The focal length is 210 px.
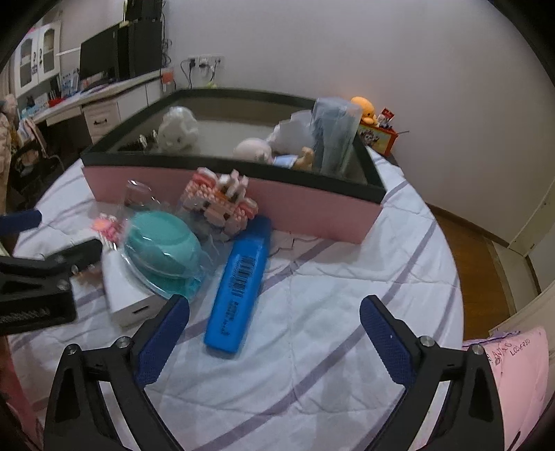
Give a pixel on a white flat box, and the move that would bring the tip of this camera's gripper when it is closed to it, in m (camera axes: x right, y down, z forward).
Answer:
(128, 298), offset (-0.086, -0.001, -0.027)

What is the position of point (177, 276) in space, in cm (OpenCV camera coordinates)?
(-5.4, 2.2, 11.1)

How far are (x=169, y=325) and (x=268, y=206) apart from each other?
0.348 feet

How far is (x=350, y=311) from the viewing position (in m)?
0.13

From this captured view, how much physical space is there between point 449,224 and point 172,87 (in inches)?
93.21

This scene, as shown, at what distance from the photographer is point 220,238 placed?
0.493 ft

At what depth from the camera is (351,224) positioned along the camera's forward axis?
16.0cm

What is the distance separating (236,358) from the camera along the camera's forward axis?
4.24 inches

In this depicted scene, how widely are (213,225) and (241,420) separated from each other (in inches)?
4.85

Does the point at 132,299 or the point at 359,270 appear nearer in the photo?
the point at 132,299

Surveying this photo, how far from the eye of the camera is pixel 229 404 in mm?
89

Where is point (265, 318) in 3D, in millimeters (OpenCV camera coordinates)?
(-4, 50, 126)

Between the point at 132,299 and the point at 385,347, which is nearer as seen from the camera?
the point at 385,347

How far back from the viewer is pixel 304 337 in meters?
0.12

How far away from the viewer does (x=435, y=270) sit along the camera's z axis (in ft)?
0.54

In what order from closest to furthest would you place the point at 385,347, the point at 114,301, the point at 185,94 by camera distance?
the point at 385,347 → the point at 114,301 → the point at 185,94

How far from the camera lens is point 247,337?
0.385 feet

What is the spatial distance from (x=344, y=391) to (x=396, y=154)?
1507 millimetres
